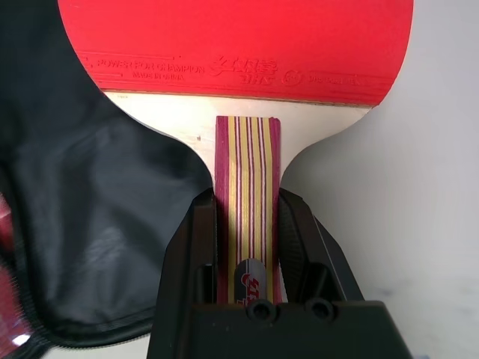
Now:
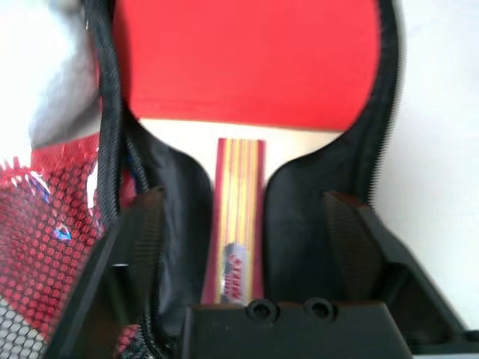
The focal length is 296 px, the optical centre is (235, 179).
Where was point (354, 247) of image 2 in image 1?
on the gripper
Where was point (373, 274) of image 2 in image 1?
on the gripper
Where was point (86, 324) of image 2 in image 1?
on the gripper
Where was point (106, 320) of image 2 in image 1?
on the gripper
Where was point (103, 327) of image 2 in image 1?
on the gripper
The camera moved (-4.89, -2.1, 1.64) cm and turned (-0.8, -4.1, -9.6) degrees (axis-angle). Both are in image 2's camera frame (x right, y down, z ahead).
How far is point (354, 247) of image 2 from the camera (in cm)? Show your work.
In image 1: it moves with the camera, so can't triangulate
Estimated depth ≈ 10.2 cm
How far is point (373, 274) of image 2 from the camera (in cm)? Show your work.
In image 1: it moves with the camera, so can't triangulate
Estimated depth ≈ 9.0 cm
